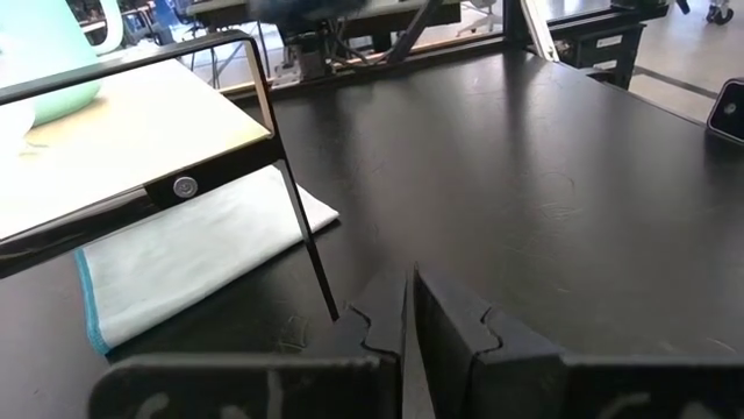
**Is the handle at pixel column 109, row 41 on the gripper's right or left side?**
left

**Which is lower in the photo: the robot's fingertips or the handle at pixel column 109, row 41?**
the robot's fingertips

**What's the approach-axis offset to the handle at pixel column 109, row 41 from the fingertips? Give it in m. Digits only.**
0.183

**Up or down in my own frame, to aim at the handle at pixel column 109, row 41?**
up

